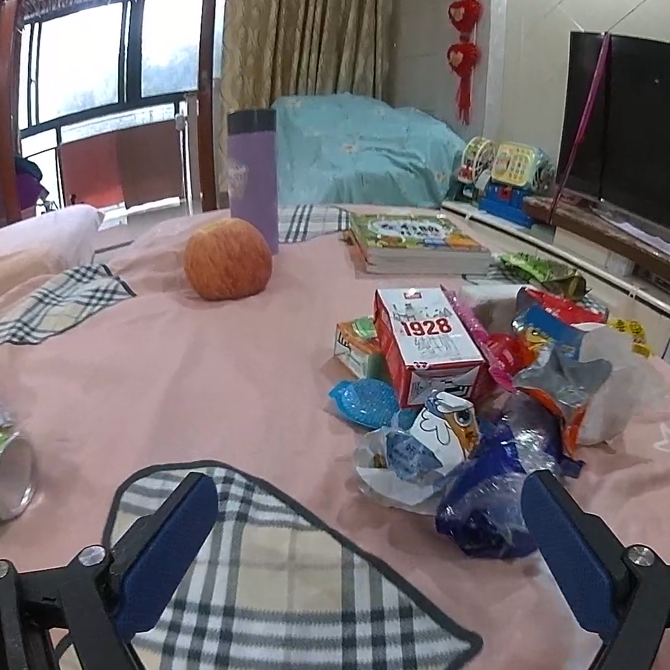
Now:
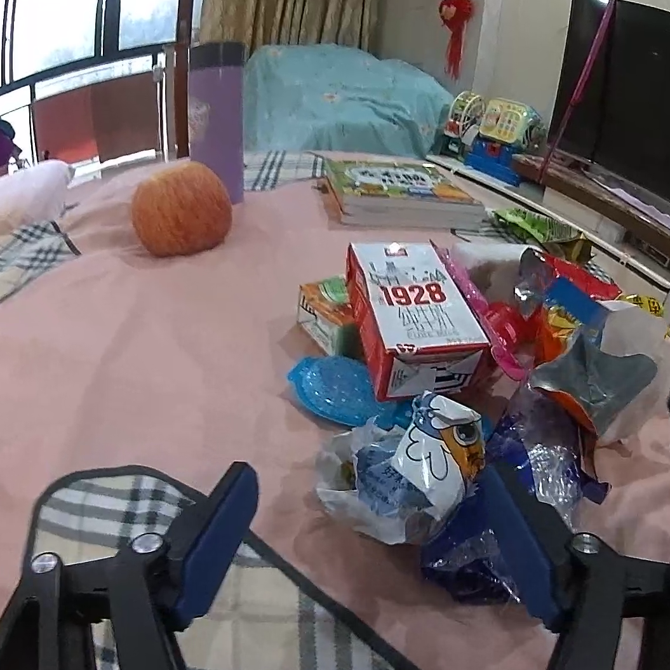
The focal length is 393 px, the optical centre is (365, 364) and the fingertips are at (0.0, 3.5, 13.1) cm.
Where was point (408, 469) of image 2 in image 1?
[422, 437]
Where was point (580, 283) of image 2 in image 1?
[562, 312]
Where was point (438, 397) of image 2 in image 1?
[443, 393]
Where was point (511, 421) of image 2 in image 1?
[503, 415]
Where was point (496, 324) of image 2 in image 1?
[496, 351]
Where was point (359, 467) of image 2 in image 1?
[387, 448]
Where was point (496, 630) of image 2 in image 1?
[496, 577]
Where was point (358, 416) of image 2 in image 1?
[386, 421]
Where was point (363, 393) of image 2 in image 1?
[389, 405]
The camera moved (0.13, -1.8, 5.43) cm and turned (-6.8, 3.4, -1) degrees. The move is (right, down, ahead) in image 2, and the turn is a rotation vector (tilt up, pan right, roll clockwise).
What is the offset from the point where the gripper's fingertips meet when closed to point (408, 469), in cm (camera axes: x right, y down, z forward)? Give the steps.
Same point in image 1: (422, 437)
Lens distortion: small
With the camera's turn undone = (422, 437) rotated by (6.8, -3.4, 1) degrees = (397, 390)
Shift in y = 390 - 469 = -79 px
Pixels from centre = 390 - 364 = 26 px
Depth = (focal length × move down - pixels from centre × move ahead) / shift = (393 × (-1.8) - 26 × 5.43) / (-79) = (-707.4 - 141.18) / (-79) = -848.58 / (-79) = 10.7 cm
Right of the camera = (x - centre x) × depth / focal length = (408 - 365) × 10.7 / 393 = 1.2 cm
Down from the camera = (y - centre y) × depth / focal length = (469 - 364) × 10.7 / 393 = 2.9 cm
From the fingertips = (right, down, depth) - fingertips = (1.2, 2.9, 10.7) - (0.0, 3.5, 13.1) = (1.2, -0.6, -2.4) cm
Between the fingers? maybe
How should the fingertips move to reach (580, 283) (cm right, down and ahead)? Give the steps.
Same point in image 1: (562, 312)
Lens distortion: too large to triangulate
Estimated depth ≈ 23.0 cm
Right of the camera ≈ 14.4 cm
Down from the camera ≈ -5.4 cm
From the fingertips = (right, down, depth) - fingertips = (14.4, -5.4, 23.0) - (0.0, 3.5, 13.1) = (14.4, -8.9, 9.9) cm
Between the fingers? no
